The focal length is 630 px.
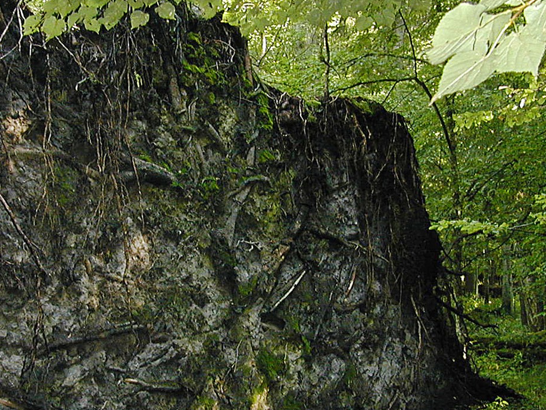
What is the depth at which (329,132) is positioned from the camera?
23.8 ft

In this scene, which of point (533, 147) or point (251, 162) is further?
point (533, 147)

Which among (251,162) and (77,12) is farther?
(251,162)

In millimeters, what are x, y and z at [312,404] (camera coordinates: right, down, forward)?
(401, 2037, 6367)

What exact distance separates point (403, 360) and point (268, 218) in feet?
8.01

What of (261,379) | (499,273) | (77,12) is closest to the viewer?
(77,12)

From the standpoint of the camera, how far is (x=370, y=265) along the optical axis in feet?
23.8

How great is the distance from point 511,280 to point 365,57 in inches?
269

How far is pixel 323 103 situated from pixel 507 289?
36.4 ft

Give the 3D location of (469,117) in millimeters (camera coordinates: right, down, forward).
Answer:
(2019, -896, 6838)

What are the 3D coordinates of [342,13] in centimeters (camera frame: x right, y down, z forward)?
(43, -120, 414)

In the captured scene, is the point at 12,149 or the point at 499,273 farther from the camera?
the point at 499,273

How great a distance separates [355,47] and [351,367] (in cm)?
548

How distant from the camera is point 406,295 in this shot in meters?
7.68

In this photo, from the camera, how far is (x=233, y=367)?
590cm

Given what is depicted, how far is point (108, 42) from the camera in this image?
5626 mm

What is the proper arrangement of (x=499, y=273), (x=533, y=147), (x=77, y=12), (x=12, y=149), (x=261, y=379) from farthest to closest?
(x=499, y=273), (x=533, y=147), (x=261, y=379), (x=12, y=149), (x=77, y=12)

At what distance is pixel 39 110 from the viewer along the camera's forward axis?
5.30m

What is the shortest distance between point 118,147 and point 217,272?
1508mm

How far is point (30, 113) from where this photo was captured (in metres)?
5.25

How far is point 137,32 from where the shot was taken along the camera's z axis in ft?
19.2

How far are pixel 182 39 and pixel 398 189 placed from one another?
330 cm

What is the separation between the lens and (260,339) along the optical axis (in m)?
6.18
